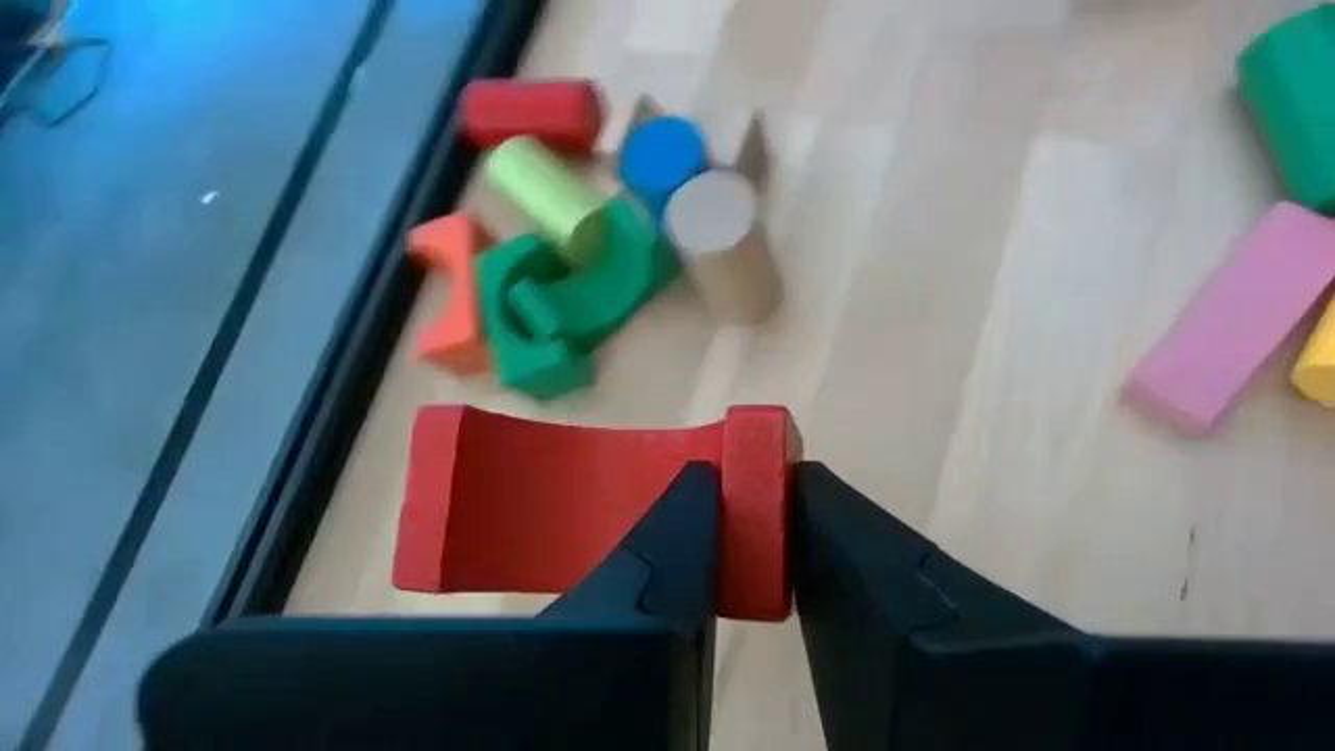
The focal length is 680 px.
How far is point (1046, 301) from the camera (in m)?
0.235
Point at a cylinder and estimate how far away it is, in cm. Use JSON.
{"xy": [712, 220], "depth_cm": 21.3}
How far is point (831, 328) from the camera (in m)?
0.254
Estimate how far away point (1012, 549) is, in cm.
21.7
